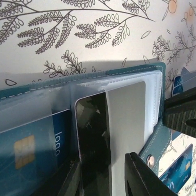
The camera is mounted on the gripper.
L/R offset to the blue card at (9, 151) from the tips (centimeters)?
3.6 cm to the left.
